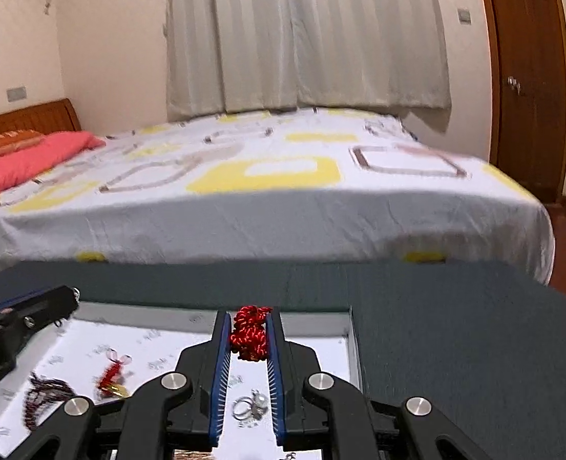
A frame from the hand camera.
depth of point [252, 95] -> approx. 5.5 ft
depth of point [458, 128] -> approx. 5.5 ft
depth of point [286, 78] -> approx. 5.3 ft
